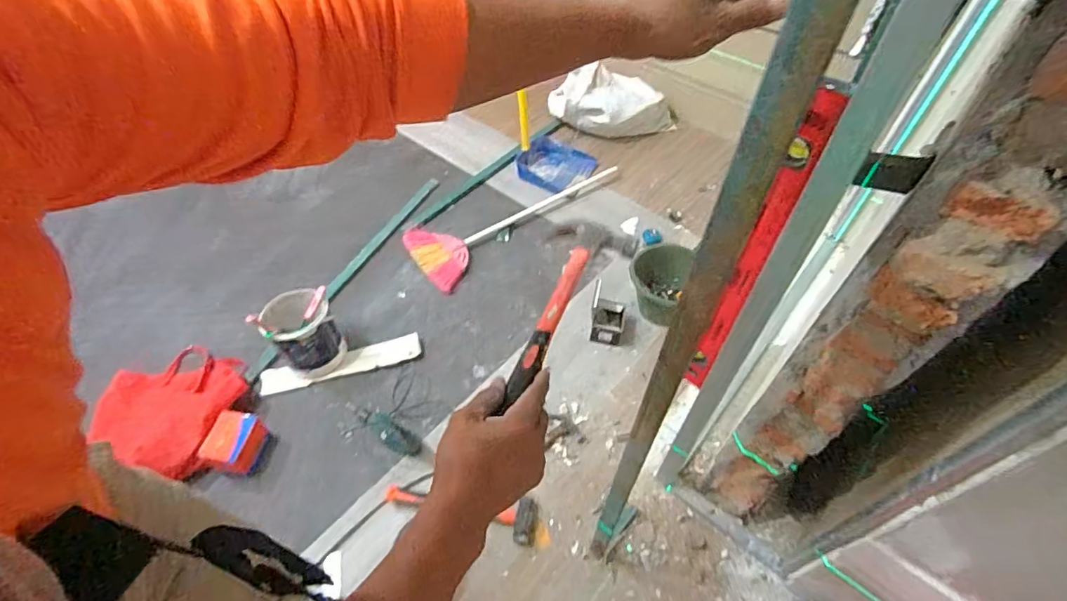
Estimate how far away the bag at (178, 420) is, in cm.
136.7
